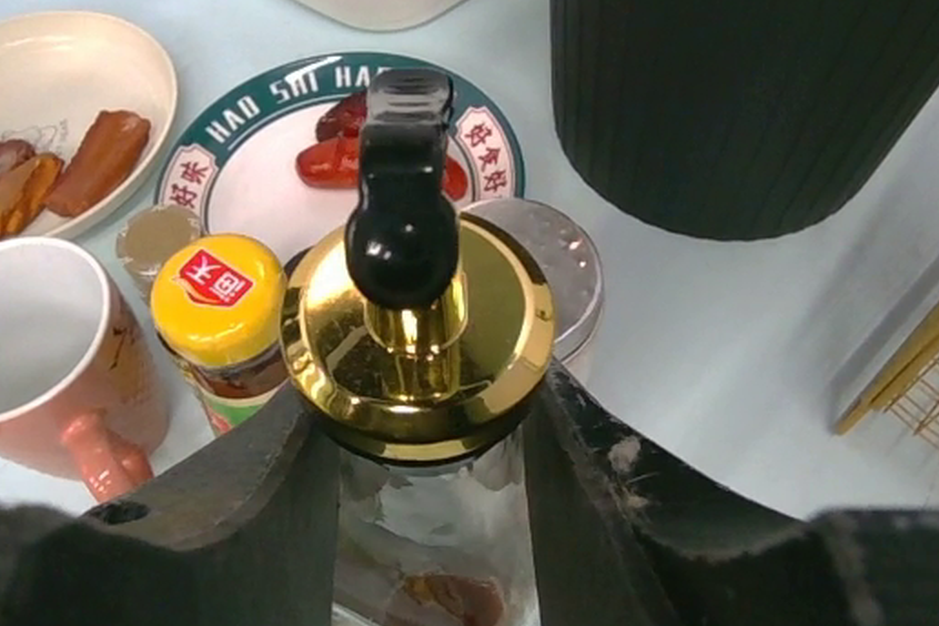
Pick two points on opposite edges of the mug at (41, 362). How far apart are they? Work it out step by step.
Physical span ≈ 8.1 cm
Endpoints: (0, 456), (89, 255)
Apparent span = √((89 − 0)² + (456 − 255)²) = 220 px
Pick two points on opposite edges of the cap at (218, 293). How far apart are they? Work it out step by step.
Physical span ≈ 3.3 cm
Endpoints: (218, 235), (218, 366)
Apparent span = 366 − 235 = 131 px
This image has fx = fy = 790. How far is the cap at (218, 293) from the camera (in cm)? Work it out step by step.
Distance from the camera = focal length × physical span / apparent span = 790 × 3.3 / 131 = 19.9 cm
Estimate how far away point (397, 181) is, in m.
0.08
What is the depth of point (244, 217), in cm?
43.4
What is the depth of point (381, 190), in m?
0.08
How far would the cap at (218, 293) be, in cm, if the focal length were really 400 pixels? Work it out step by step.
Distance from the camera = focal length × physical span / apparent span = 400 × 3.3 / 131 = 10.1 cm
